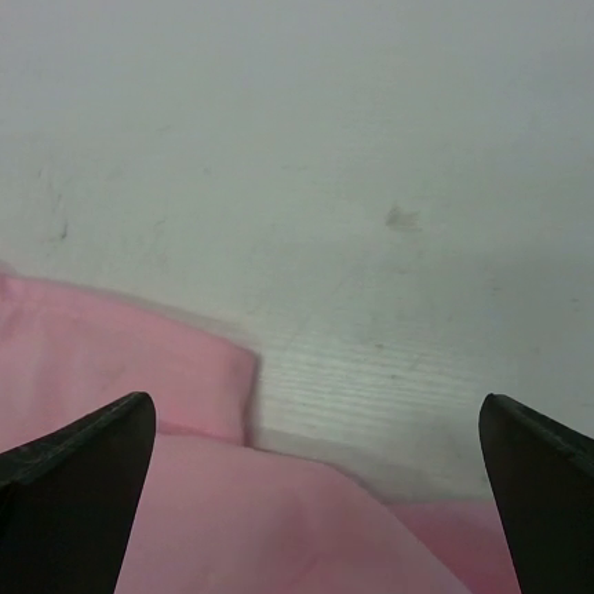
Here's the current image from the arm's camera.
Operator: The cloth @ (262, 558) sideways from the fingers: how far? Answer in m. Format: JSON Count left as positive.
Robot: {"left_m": 0.023}
